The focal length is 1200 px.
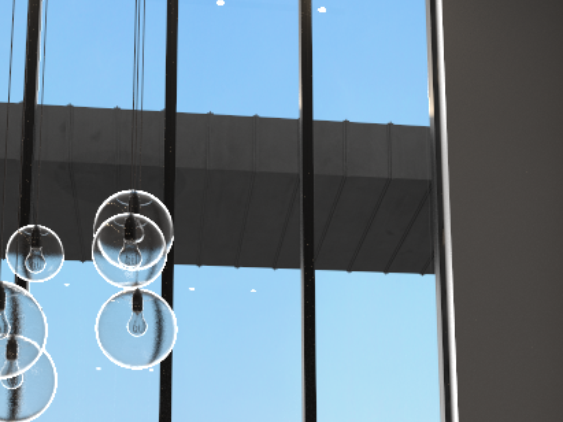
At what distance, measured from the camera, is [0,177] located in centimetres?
752

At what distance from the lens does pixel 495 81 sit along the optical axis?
7.85 meters

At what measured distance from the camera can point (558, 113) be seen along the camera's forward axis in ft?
25.6

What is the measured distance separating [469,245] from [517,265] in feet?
1.04

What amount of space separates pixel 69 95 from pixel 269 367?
7.00 ft

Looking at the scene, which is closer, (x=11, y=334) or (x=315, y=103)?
(x=11, y=334)

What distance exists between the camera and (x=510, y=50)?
7949 mm

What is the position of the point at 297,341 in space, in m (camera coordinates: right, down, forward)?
(0.10, 0.79, 7.30)

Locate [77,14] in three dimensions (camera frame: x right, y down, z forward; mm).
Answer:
(-1288, -1216, 8010)

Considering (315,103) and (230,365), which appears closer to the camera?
(230,365)

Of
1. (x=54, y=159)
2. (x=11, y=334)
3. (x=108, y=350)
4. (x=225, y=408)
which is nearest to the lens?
(x=11, y=334)

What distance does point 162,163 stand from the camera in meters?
7.67

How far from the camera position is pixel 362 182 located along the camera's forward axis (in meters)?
7.77

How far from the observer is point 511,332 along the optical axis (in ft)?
23.6

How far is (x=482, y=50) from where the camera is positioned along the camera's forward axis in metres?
7.93

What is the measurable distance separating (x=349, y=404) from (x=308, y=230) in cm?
111

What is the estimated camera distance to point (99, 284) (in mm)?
7315

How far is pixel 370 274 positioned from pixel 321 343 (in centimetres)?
55

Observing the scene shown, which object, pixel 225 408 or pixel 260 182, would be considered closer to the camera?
pixel 225 408

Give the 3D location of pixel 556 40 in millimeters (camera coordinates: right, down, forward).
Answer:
(1789, -1087, 8020)

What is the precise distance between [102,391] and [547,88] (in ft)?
11.2

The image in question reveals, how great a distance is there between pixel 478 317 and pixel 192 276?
5.78ft

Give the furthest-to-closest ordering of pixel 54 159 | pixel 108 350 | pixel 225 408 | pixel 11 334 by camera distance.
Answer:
1. pixel 54 159
2. pixel 225 408
3. pixel 108 350
4. pixel 11 334
